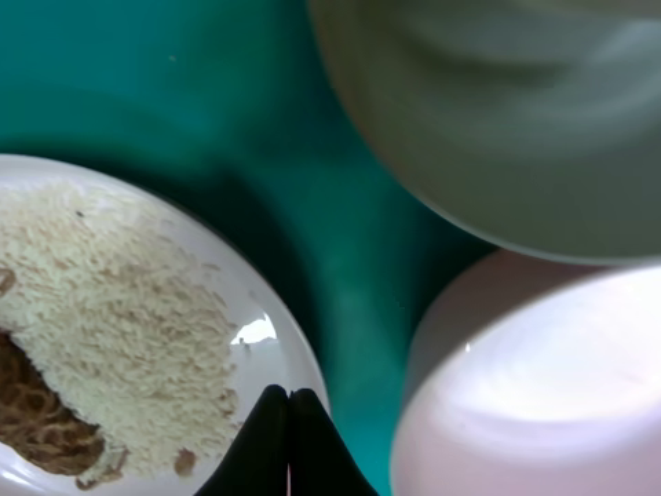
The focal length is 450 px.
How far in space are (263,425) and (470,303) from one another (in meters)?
0.08

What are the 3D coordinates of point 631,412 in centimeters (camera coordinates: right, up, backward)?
(10.6, -5.9, -16.8)

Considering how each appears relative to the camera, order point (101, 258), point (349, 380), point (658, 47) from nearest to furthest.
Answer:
point (658, 47) < point (101, 258) < point (349, 380)

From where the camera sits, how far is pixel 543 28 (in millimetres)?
116

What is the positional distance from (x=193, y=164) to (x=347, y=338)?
7.9 centimetres

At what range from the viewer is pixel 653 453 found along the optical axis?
17.0cm

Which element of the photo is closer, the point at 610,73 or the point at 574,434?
the point at 610,73

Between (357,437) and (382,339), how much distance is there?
0.05 metres

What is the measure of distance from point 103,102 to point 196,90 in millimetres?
29

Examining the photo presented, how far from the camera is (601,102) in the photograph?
0.398 ft

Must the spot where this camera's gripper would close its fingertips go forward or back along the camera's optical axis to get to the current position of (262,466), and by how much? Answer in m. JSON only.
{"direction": "back", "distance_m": 0.034}

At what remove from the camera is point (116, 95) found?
12.8 centimetres

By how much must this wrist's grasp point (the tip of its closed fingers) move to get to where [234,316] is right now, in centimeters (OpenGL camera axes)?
(-2.4, 1.0, -5.8)

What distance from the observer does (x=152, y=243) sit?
14.3 centimetres

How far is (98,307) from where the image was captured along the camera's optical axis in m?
0.15

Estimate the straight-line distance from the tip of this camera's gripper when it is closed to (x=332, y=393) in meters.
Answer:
0.08

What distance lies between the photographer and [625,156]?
0.12 metres

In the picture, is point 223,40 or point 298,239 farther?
point 298,239

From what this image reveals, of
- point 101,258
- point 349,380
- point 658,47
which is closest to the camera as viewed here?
point 658,47

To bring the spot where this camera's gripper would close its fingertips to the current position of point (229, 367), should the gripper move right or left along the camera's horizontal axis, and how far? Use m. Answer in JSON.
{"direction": "left", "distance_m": 0.028}

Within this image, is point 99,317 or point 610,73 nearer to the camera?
point 610,73

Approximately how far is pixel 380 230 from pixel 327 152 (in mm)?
30

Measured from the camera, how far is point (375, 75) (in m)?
0.12

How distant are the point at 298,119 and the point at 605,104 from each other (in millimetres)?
80

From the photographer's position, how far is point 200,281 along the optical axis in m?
0.15

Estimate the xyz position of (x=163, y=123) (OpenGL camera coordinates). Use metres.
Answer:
(-0.050, 0.038, -0.131)

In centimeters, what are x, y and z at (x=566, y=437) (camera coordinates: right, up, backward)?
(8.7, -7.0, -17.3)
